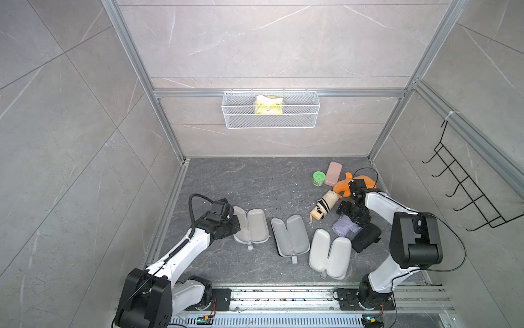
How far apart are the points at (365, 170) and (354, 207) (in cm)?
48.6
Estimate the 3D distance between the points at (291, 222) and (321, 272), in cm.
24.7
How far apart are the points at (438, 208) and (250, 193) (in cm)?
82.6
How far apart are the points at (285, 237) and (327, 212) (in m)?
0.24
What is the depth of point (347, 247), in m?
0.87
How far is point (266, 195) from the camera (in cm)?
105.6
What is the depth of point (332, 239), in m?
0.90
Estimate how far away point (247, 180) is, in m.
1.12
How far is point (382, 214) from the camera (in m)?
0.60
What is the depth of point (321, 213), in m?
0.95
